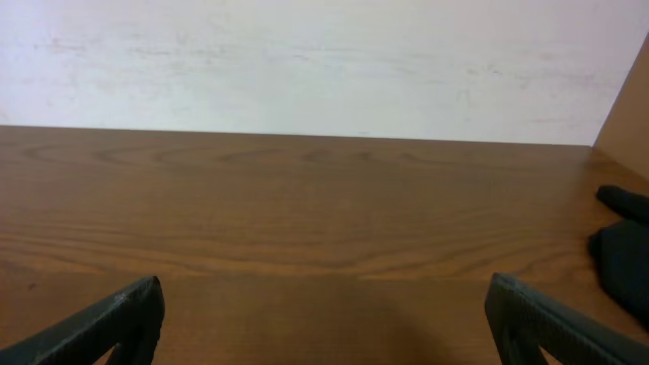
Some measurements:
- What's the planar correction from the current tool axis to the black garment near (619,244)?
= right by 337 mm, then down by 149 mm
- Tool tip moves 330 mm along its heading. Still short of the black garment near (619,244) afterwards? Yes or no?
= no
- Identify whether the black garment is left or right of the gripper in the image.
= right
